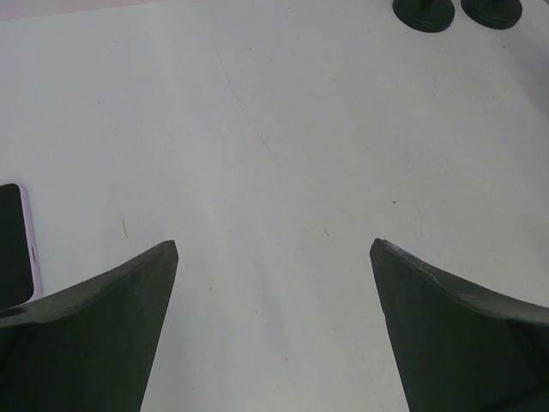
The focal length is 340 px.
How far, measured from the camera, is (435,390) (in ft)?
0.296

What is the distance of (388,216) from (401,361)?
1.125ft

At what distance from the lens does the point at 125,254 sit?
0.379 meters

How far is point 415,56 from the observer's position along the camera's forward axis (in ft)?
1.887

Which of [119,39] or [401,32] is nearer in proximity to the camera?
[119,39]

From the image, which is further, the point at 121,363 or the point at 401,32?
the point at 401,32

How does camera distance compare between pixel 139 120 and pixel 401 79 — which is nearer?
pixel 139 120

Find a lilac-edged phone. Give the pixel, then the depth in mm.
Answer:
[13,245], 358 mm

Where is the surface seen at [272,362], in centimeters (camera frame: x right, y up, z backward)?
(-0.5, -16.2, -35.1)

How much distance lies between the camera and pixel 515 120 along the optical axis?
1.769 feet

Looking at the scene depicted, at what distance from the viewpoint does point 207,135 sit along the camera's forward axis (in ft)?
1.503

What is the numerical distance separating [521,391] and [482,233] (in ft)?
1.463

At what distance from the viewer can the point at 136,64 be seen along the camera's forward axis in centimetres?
49.6

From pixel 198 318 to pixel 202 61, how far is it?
379 millimetres

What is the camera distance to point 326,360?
14.13 inches

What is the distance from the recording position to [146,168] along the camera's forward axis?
427 mm

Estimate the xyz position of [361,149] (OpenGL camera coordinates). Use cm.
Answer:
(12.0, 8.4, -47.9)

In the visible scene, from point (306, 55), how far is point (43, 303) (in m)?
0.549
